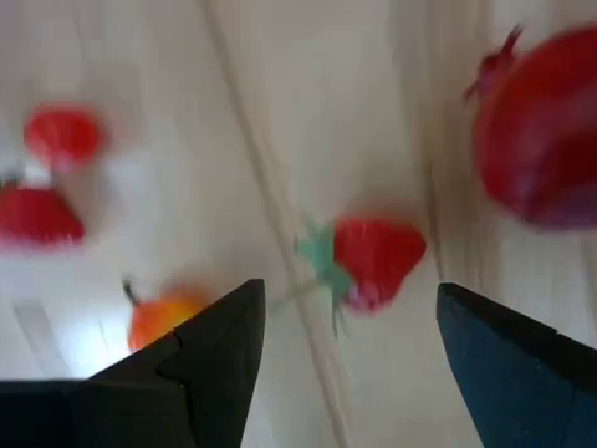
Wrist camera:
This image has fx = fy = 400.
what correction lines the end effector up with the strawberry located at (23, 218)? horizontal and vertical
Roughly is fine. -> left by 0.13 metres and up by 0.00 metres
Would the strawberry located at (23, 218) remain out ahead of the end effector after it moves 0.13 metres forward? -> no
